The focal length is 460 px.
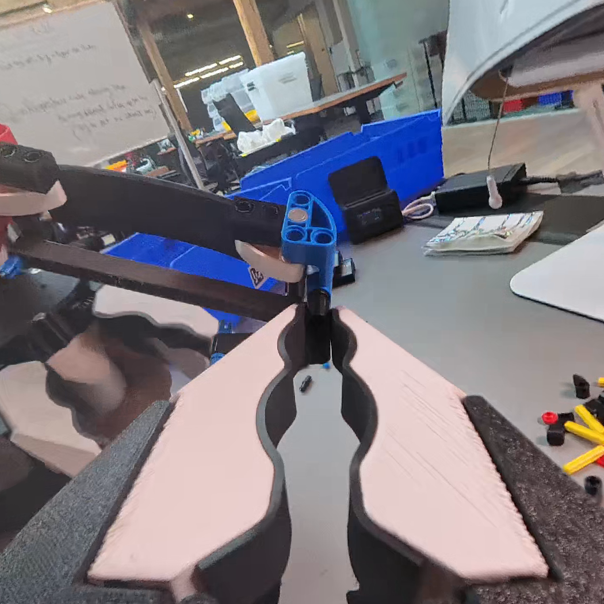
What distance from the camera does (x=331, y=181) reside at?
65.9 centimetres

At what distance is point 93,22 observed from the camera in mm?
2318

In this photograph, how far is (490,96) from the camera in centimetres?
36.4

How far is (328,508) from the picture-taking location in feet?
0.801

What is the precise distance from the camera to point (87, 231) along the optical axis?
0.557ft

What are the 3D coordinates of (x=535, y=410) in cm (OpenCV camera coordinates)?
(13.6, 6.5, 25.6)

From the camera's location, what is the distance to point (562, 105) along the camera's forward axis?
14.445 ft

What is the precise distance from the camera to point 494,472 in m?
0.074

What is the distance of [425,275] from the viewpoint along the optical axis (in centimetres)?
47.6

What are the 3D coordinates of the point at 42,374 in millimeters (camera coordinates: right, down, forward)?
(-115, 35, 210)

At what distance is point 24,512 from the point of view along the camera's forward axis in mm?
337
